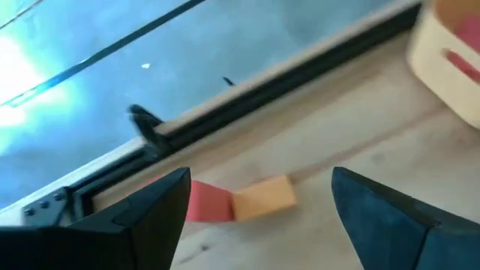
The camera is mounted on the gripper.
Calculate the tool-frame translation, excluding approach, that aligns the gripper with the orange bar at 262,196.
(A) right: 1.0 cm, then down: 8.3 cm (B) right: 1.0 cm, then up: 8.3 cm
A
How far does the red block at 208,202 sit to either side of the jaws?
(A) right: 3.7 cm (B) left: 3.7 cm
B
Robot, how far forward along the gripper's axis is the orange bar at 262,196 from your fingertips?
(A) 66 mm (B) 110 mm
B
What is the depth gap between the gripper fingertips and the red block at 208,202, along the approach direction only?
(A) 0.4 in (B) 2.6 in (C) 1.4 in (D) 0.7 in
B
